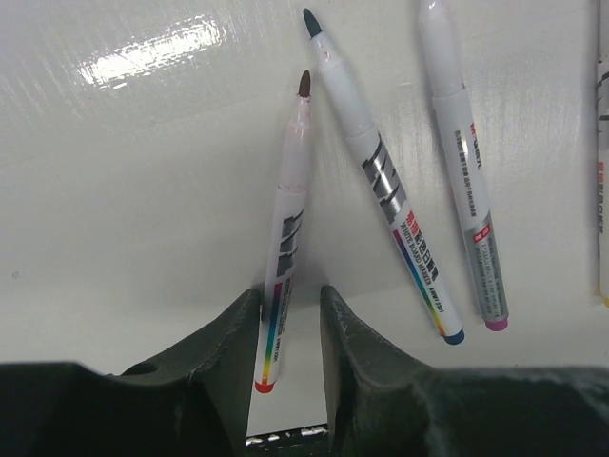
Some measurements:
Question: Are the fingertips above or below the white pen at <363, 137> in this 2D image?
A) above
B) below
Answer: B) below

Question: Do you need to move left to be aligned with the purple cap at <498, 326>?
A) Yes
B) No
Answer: B) No

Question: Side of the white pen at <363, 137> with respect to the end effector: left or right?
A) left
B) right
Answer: B) right

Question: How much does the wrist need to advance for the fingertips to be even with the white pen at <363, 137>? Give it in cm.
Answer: 1.8 cm

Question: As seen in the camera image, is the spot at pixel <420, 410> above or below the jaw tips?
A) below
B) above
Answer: A) below

